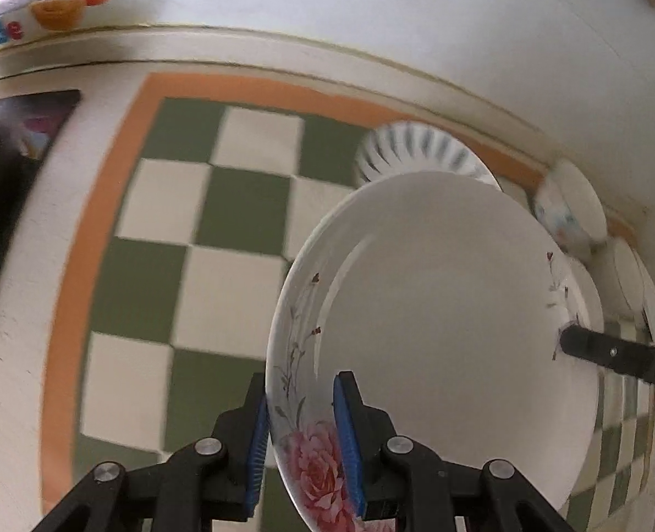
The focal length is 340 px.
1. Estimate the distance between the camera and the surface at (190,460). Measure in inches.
Estimated at 2.6 inches.
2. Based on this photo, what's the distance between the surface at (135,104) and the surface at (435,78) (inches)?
Around 13.6 inches.
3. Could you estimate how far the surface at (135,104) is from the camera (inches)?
It's 11.2 inches away.
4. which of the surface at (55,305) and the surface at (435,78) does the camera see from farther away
The surface at (435,78) sits farther back.
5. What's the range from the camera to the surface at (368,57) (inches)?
Maybe 13.3 inches.
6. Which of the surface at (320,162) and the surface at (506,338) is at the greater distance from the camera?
The surface at (320,162) sits farther back.
